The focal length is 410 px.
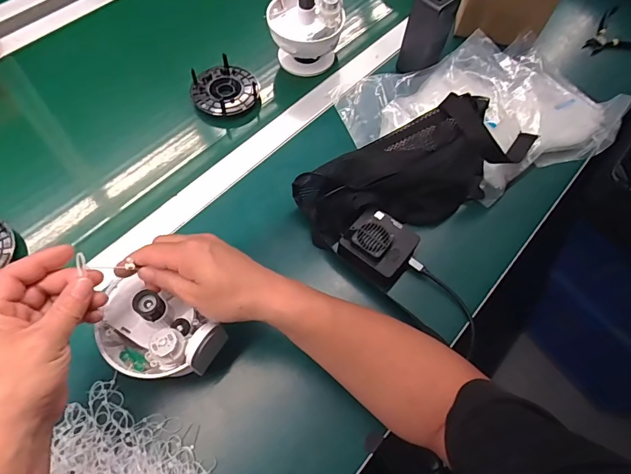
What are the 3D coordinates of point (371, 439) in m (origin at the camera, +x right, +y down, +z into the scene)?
(0.058, 0.210, 0.428)

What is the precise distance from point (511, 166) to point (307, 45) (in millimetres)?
330

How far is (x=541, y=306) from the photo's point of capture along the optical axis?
1.00 metres

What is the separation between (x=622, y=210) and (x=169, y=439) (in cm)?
70.5

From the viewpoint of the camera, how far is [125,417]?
42.1cm

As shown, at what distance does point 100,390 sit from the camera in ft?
1.42

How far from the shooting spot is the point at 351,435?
0.43 metres

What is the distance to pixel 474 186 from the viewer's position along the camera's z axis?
541 millimetres

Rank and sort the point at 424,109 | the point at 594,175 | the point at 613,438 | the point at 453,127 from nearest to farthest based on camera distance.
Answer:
1. the point at 453,127
2. the point at 424,109
3. the point at 594,175
4. the point at 613,438

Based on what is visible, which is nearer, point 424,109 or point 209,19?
point 424,109

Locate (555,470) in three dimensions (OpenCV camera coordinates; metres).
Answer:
(0.153, 0.149, 0.263)

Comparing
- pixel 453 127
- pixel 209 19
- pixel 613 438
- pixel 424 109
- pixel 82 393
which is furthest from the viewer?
pixel 613 438

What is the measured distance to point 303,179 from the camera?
49.6cm

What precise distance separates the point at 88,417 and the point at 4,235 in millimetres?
250

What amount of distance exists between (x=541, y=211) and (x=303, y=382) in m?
0.34

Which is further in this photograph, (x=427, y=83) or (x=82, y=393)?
(x=427, y=83)

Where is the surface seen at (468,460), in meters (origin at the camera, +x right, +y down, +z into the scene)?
(0.120, 0.175, 0.324)

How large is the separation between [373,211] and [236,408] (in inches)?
10.73

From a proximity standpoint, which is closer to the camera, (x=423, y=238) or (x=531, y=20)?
(x=423, y=238)

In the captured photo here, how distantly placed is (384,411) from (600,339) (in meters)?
0.78

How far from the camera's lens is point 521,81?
0.59 metres

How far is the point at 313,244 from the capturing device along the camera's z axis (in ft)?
1.70

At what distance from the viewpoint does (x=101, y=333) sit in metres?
0.39
